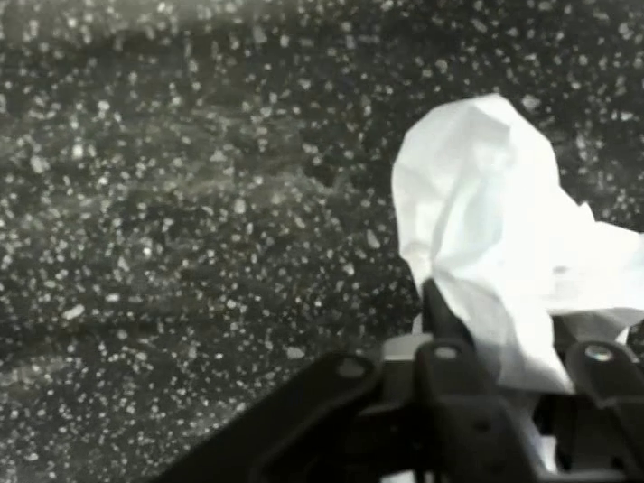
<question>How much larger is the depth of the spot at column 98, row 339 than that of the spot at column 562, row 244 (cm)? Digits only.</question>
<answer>5.7</answer>
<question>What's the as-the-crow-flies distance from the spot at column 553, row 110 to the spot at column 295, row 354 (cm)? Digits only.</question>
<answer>9.5</answer>
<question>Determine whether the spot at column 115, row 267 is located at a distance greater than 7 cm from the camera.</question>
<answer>yes</answer>
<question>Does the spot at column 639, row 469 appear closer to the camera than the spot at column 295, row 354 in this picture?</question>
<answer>yes</answer>
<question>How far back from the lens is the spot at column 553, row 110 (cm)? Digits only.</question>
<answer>15.4</answer>
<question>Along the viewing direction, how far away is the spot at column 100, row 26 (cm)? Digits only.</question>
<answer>16.0</answer>
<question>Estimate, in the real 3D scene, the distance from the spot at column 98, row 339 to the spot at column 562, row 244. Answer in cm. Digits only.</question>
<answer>13.1</answer>
